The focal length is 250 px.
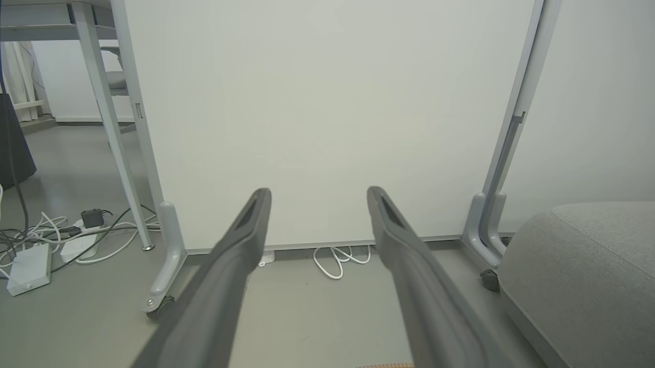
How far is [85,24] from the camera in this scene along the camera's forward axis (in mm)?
637

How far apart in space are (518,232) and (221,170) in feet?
2.507

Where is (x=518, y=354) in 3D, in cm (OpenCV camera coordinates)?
(44.7, 42.3, 56.0)

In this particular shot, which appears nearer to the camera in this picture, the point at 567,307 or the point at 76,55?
the point at 567,307

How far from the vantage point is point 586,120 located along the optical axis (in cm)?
73.8

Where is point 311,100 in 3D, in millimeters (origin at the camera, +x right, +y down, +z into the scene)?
(-41, -190, 628)

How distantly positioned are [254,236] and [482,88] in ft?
2.558

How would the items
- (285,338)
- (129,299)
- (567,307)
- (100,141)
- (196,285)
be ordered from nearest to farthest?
(196,285)
(567,307)
(285,338)
(129,299)
(100,141)

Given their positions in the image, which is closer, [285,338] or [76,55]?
[285,338]

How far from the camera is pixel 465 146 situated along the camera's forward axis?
73.1 centimetres

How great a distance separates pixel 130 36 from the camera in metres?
0.525

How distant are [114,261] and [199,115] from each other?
620 millimetres

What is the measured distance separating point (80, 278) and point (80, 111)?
10.121 feet

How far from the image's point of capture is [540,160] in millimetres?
781

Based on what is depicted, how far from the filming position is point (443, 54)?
0.621 meters

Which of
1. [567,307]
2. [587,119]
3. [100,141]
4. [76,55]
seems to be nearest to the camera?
[567,307]

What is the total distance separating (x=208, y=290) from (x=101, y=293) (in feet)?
3.072

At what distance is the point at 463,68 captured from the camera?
641mm

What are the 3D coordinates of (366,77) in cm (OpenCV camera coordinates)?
(9.6, -24.5, 62.2)

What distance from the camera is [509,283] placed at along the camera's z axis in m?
0.579

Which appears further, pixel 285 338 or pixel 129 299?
pixel 129 299

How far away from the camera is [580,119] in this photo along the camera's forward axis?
73.5cm

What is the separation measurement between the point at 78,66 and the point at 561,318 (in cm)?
404.6
